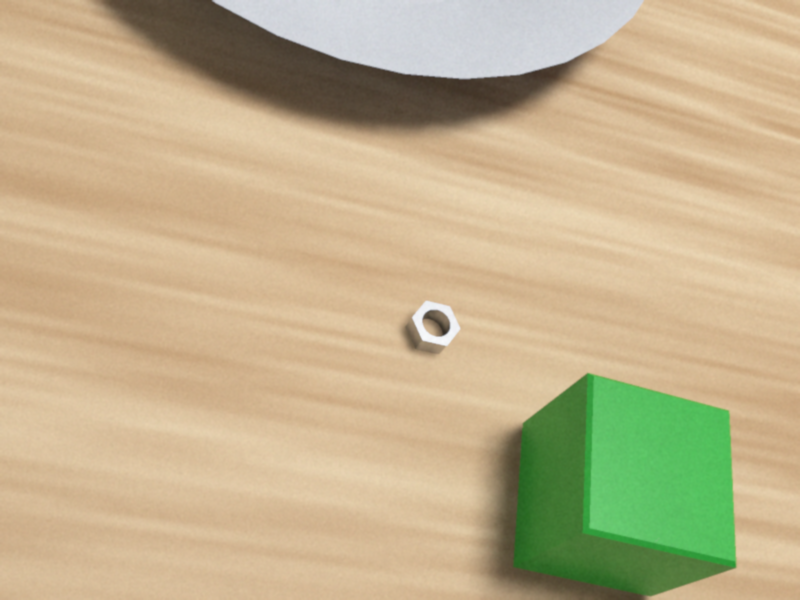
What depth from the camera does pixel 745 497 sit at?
226 millimetres

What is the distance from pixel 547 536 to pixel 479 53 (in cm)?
11.4

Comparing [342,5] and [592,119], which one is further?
[592,119]

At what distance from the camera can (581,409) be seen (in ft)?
0.617

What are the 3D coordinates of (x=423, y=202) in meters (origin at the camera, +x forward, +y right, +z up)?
(0.233, 0.006, 0.023)

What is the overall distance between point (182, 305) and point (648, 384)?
10.8 centimetres

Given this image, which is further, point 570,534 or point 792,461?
point 792,461

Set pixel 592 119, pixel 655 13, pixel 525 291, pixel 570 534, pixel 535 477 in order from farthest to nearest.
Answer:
pixel 655 13
pixel 592 119
pixel 525 291
pixel 535 477
pixel 570 534

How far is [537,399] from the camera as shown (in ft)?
0.721

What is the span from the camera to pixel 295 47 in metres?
0.242

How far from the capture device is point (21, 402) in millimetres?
184

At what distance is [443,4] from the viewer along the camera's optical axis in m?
0.257

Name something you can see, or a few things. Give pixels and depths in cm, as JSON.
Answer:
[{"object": "cube", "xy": [626, 488], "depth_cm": 18.0}]

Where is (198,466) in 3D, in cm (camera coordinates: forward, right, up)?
(18.9, -3.9, -3.2)

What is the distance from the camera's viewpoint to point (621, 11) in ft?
0.831

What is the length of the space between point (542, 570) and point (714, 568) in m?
0.034

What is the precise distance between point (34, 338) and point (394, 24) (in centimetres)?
11.4

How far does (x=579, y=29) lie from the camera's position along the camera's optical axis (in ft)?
0.814
